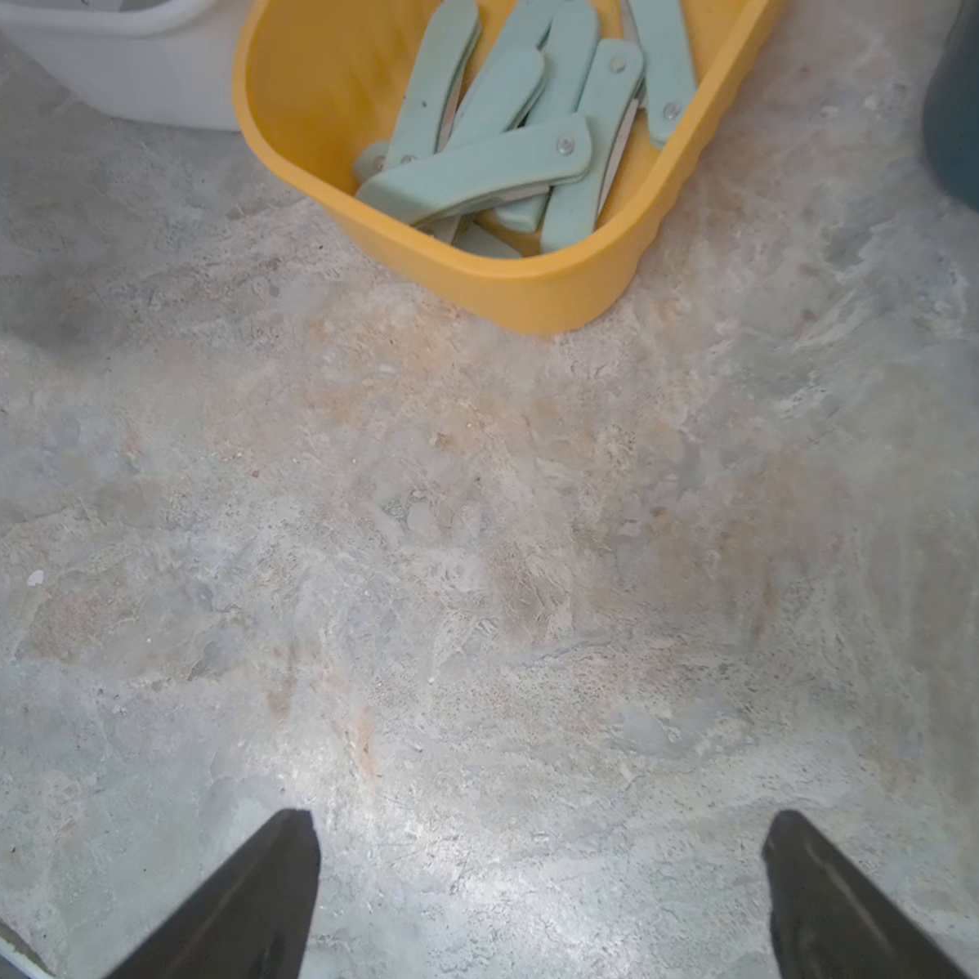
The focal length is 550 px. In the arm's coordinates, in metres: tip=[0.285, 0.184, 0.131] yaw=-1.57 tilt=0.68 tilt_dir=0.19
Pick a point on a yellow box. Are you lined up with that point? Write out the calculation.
Yellow box: pixel (326, 55)
Spot straight below the gripper: (588, 725)
Gap right in the picture ≈ -0.100 m
Gap up in the picture ≈ 0.249 m
Picture right, in the arm's axes = (cos(yaw), sin(yaw)) = (cos(-1.57), sin(-1.57)) = (0.001, -1.000)
Picture up, in the arm's axes = (-sin(yaw), cos(yaw)) = (1.000, 0.001)
Move = gap right × picture right + gap up × picture up = -0.100 × (0.001, -1.000) + 0.249 × (1.000, 0.001) = (0.249, 0.100) m
New position = tip + move = (0.285, 0.184) + (0.249, 0.100) = (0.534, 0.284) m
Distance to move = √(0.249² + 0.100²) = 0.268 m
Lined up (within 0.02 m)? 0.268 ≥ 0.02, so no
